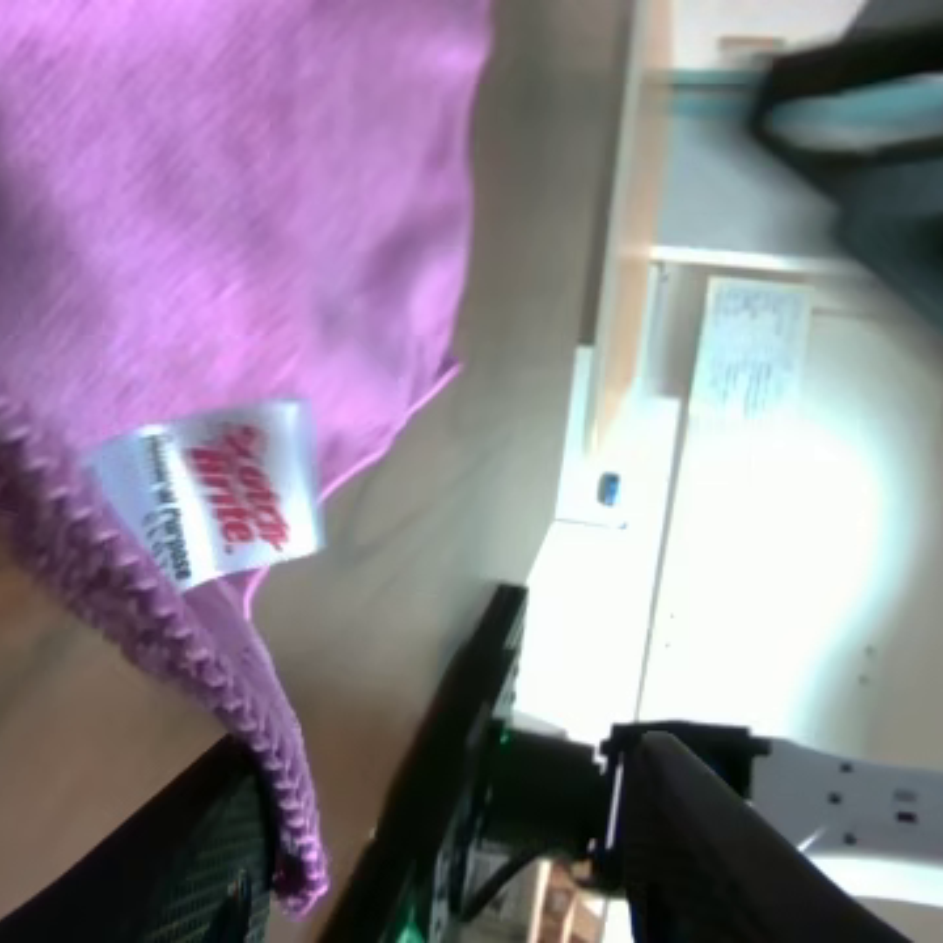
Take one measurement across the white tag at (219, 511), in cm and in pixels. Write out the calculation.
Actual size ≈ 3.0 cm
Edges: (193, 416), (236, 572)
Apparent size = √((236 - 193)² + (572 - 416)²) = 162 px
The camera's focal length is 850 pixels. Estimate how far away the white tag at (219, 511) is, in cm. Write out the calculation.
Depth = focal length · actual size / apparent size = 850 · 3.0 / 162 = 15.7 cm
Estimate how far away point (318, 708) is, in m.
0.277
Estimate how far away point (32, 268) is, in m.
0.119
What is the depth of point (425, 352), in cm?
30.5
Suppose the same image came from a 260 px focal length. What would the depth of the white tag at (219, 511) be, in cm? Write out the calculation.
Depth = focal length · actual size / apparent size = 260 · 3.0 / 162 = 4.8 cm
